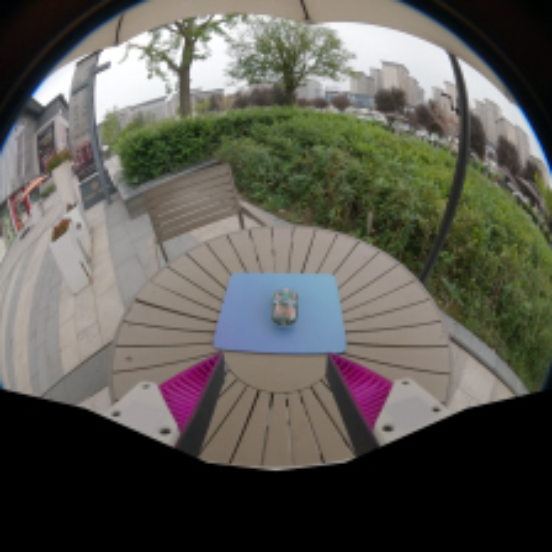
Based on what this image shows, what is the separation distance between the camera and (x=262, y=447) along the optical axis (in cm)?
26.2

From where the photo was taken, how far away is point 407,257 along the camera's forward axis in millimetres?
1475

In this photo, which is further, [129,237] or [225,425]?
[129,237]

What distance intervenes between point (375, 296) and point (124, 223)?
3.202 m

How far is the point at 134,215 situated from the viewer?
2476 mm

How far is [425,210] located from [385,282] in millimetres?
1102

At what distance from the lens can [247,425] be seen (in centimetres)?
29.2

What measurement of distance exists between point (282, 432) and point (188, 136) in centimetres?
354.3

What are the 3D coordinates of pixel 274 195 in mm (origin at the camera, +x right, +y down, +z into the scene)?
(-18, -878, 2278)

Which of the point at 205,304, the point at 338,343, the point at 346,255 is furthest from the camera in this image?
the point at 346,255

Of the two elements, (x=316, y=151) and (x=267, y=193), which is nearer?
(x=316, y=151)

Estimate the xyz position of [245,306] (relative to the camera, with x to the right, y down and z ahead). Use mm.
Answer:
(-69, 69, 469)

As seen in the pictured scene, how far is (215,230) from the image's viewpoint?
2.143 metres

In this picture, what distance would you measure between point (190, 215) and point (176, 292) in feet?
2.021

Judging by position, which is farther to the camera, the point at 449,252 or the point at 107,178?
the point at 107,178

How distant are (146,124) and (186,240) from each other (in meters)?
3.851

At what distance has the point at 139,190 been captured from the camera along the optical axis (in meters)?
2.396

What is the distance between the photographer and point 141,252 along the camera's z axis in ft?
6.224

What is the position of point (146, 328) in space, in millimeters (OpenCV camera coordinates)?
(-302, 125, 425)

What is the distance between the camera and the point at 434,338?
1.231ft

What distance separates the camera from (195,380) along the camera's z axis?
0.379ft

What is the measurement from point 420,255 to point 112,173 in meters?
5.643

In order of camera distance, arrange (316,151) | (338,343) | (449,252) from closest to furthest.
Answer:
(338,343)
(449,252)
(316,151)
